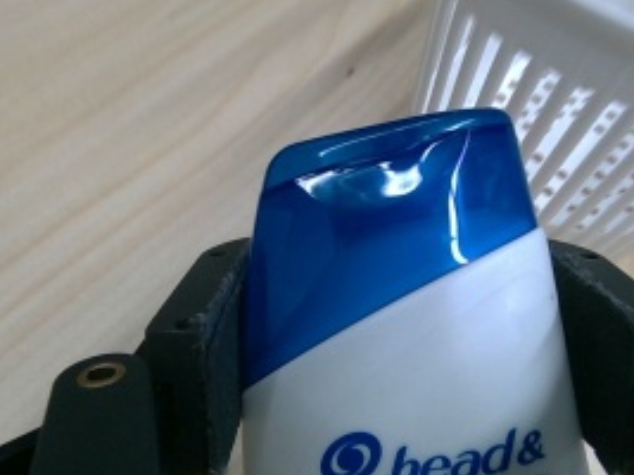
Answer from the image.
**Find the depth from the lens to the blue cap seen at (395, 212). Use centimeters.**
8.0 centimeters.

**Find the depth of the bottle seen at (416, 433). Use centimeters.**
7.5 centimeters.

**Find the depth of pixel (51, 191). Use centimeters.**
19.1 centimeters.

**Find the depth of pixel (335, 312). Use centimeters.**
7.9 centimeters.

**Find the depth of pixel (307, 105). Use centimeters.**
21.9 centimeters.

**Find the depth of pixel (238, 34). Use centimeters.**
23.8 centimeters.

